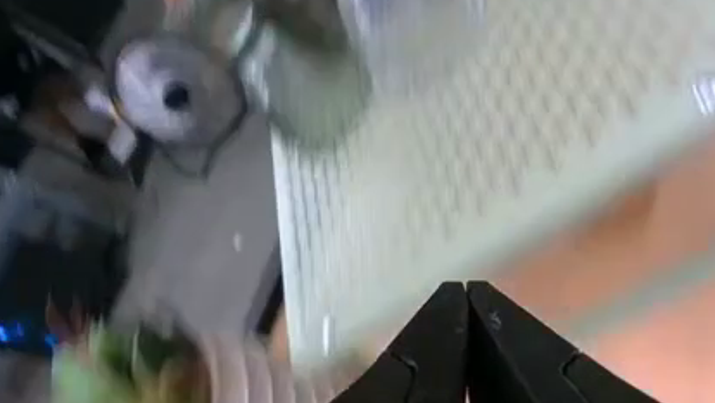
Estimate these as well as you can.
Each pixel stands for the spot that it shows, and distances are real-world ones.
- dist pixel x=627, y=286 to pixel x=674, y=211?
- approximately 4.8 cm
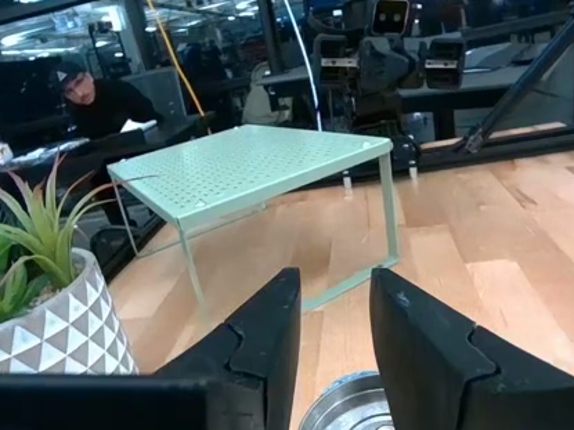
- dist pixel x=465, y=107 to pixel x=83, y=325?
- approximately 94.4 cm
